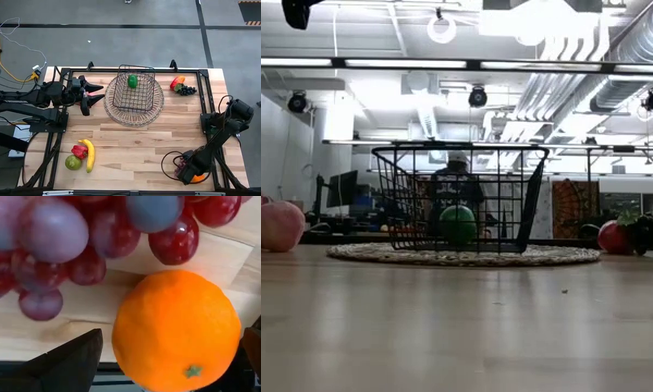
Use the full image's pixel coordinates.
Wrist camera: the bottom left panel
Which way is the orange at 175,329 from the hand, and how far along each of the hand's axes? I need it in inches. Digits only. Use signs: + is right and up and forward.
[-0.1, 0.4, -0.5]
